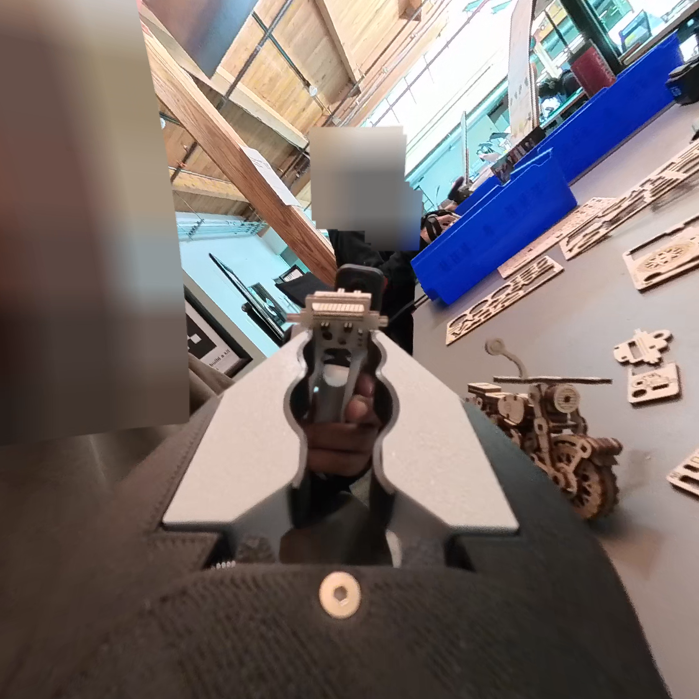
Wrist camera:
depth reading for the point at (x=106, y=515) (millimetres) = 62
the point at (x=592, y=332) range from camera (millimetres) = 273
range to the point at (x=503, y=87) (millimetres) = 5180
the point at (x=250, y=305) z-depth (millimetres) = 1015
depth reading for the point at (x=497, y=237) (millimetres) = 612
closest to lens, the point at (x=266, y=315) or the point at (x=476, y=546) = point at (x=476, y=546)
